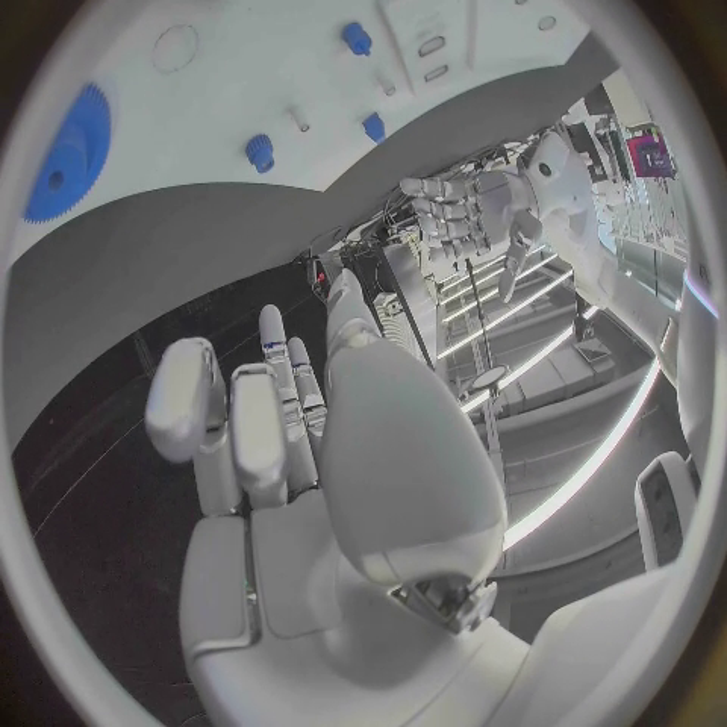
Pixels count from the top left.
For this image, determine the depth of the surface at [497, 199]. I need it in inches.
8.7 inches

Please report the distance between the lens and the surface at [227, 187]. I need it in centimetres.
14.4 centimetres

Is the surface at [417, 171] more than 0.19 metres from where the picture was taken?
Yes

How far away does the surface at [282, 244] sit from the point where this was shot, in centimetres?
39.1 centimetres

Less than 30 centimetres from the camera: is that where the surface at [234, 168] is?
Yes

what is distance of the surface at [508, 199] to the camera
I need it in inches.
8.4 inches

